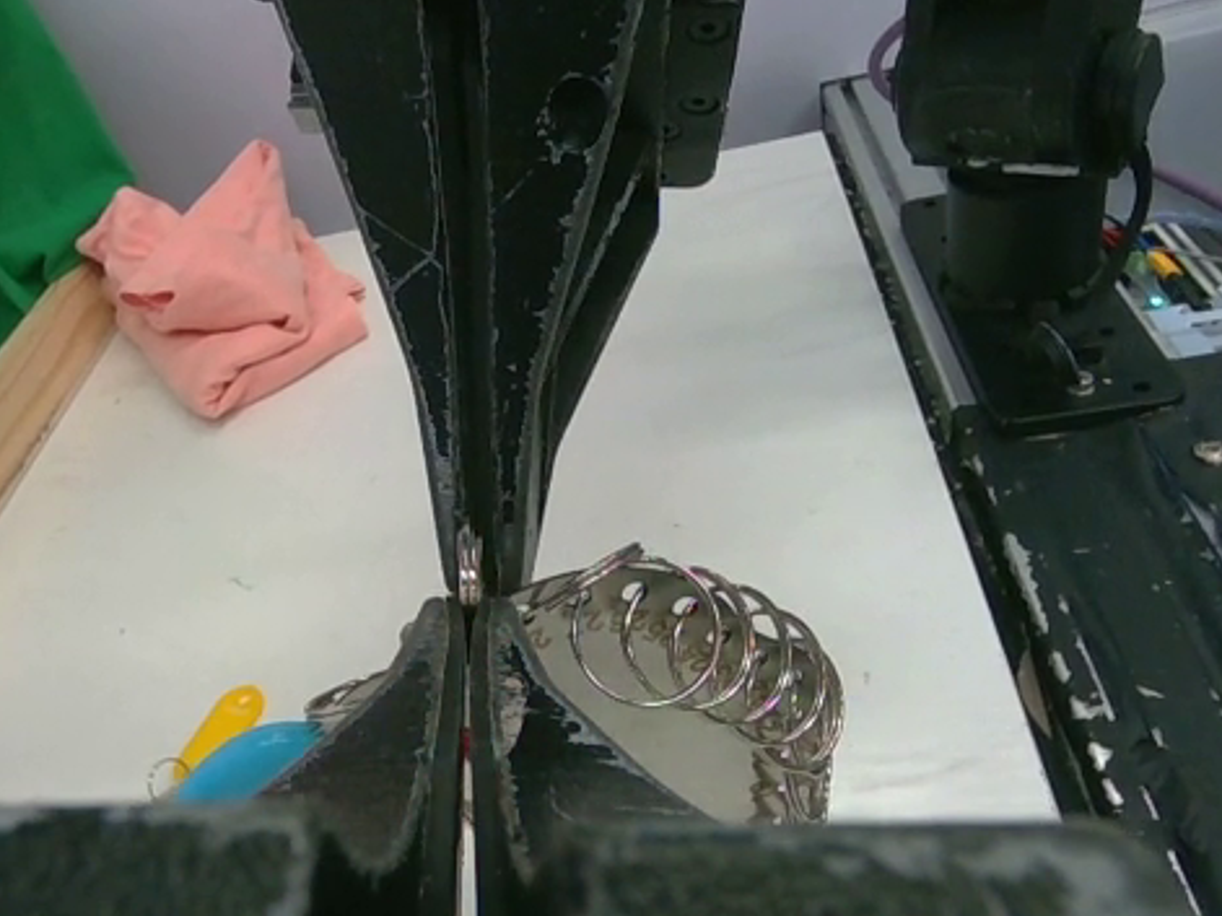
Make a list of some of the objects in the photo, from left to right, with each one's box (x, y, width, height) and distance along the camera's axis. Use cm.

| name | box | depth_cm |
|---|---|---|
| pink cloth | [78, 143, 288, 275] | 57.6 |
| yellow plastic utensil | [176, 685, 89, 91] | 40.0 |

